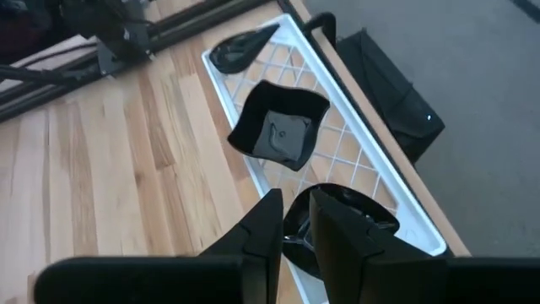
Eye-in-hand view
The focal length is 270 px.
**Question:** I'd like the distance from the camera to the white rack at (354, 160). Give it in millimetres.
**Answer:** Approximately 308mm.

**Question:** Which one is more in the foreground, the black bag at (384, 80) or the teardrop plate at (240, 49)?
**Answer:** The teardrop plate, I think.

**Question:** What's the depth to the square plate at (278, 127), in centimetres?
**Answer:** I'd estimate 32.3cm.

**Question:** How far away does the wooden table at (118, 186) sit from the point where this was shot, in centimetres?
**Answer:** Maybe 52.8cm.

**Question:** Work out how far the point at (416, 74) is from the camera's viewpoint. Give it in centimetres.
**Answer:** The point at (416, 74) sits about 149.2cm away.

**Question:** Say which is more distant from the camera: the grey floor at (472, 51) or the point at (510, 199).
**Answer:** Farther: the grey floor at (472, 51)

